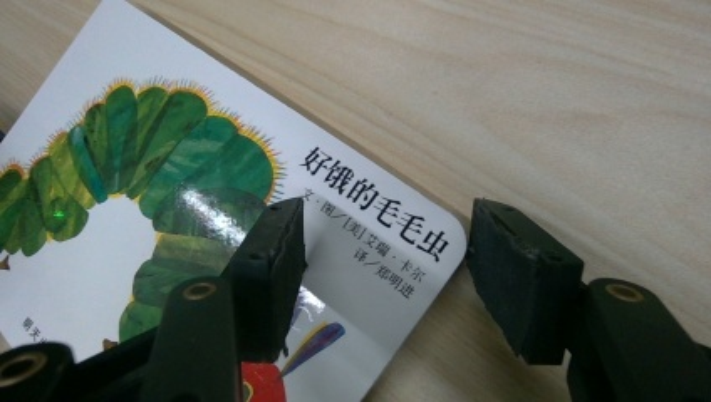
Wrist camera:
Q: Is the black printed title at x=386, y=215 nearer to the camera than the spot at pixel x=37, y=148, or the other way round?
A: black printed title at x=386, y=215
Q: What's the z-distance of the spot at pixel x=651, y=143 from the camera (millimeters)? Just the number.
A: 103
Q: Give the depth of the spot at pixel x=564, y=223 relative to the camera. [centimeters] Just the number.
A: 10.5
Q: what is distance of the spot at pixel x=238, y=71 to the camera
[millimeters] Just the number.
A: 147
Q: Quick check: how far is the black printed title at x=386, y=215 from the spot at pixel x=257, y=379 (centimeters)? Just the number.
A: 6.4
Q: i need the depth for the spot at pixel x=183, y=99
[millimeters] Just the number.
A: 152
